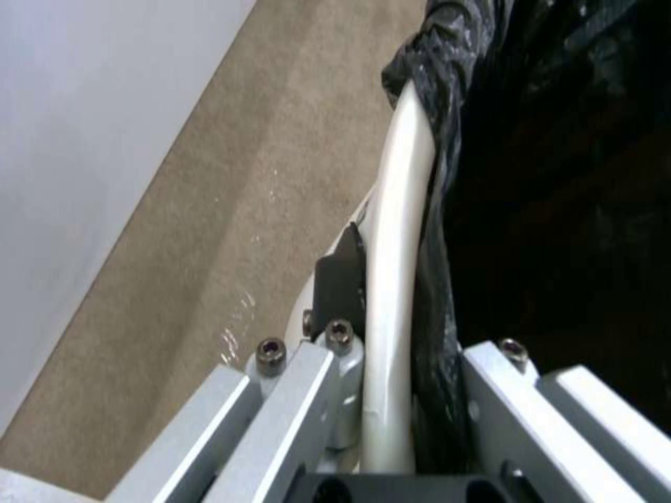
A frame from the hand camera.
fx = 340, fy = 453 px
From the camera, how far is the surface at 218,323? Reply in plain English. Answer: The estimated depth of the surface at 218,323 from the camera is 0.545 metres.
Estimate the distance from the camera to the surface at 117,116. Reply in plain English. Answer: Looking through the camera, the surface at 117,116 is about 0.430 metres away.
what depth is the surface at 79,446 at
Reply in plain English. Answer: The distance between the lens and the surface at 79,446 is 0.430 metres.
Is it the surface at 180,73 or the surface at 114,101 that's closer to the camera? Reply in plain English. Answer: Between the surface at 180,73 and the surface at 114,101, the one more in the foreground is the surface at 114,101.
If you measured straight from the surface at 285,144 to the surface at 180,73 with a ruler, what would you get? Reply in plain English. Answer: As the crow flies, the surface at 285,144 to the surface at 180,73 is 0.228 metres.
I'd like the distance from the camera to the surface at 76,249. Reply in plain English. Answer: From the lens, the surface at 76,249 is about 0.430 metres away.
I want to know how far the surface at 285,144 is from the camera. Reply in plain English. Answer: The surface at 285,144 appears at a camera distance of 0.732 metres.
